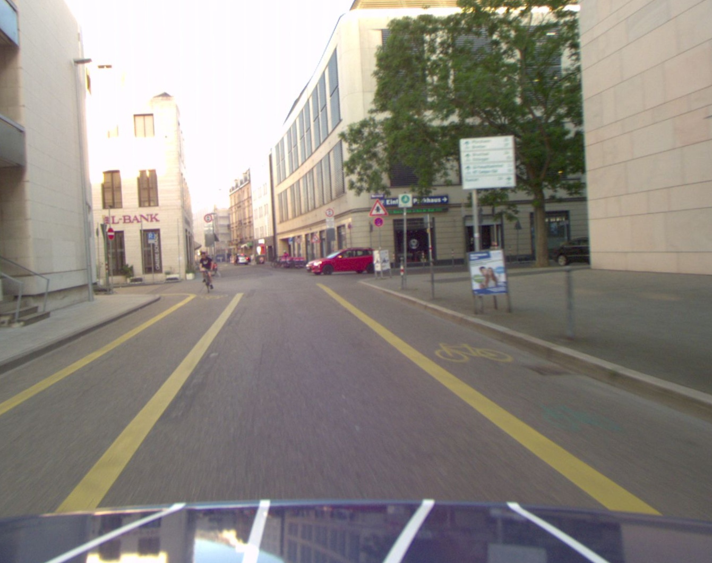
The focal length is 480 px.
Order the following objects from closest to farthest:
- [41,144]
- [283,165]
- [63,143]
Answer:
[41,144], [63,143], [283,165]

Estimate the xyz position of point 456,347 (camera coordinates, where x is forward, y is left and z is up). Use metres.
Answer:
(8.78, -1.57, -1.11)

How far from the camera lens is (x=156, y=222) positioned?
3031 centimetres

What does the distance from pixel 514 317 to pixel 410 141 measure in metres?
16.0

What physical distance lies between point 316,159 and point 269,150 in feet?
92.0

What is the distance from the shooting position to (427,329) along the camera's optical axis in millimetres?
10461

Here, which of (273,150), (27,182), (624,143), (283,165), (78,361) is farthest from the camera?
(273,150)

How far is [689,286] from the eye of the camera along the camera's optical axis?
43.2 feet

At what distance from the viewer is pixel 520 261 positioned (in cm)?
3512

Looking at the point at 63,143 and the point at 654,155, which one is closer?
the point at 63,143

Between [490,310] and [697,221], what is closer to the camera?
[490,310]

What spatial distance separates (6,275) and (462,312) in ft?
37.8

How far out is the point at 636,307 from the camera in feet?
35.3

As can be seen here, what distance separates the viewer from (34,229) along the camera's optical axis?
38.2 ft

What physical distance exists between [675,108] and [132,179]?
27877mm

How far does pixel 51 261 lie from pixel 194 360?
8.33 meters

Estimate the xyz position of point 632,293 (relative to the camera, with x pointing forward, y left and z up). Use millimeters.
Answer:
(12804, -6197, -226)

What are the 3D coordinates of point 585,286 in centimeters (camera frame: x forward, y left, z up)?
(1456, -594, -10)

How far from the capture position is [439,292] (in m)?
15.7

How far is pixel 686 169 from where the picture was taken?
47.3ft

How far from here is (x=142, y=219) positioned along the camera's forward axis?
30056mm

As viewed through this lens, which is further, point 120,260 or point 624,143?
point 120,260

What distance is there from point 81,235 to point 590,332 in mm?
15257
